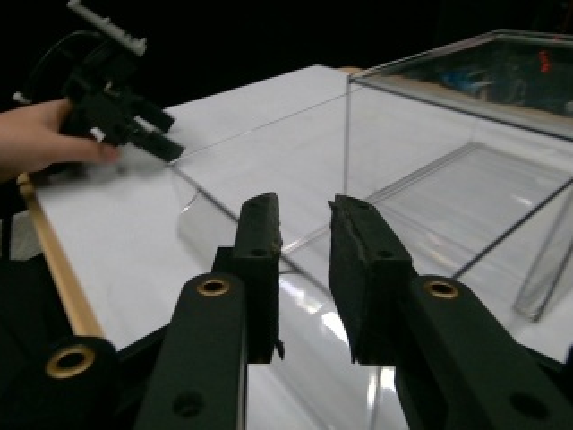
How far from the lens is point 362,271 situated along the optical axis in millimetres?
78

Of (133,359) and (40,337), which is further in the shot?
(40,337)

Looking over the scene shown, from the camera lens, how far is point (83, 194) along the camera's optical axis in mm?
378

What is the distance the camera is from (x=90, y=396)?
0.167 ft

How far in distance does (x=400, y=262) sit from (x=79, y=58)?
0.401 meters

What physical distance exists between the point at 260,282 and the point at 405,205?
26.5 centimetres

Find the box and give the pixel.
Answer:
[475,180]

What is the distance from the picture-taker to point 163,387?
0.163 ft

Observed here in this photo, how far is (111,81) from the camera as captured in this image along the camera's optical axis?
1.276 feet

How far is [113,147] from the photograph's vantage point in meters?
0.389

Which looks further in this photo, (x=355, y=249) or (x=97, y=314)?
(x=97, y=314)

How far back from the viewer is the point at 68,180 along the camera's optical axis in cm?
40.5

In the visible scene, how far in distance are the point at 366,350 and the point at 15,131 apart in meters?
0.388

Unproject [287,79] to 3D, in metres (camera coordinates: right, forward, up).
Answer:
(0.001, 0.655, 0.228)

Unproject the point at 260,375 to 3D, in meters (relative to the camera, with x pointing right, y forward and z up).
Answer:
(-0.014, 0.210, -0.087)

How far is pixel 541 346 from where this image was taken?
0.714ft

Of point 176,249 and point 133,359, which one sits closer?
point 133,359
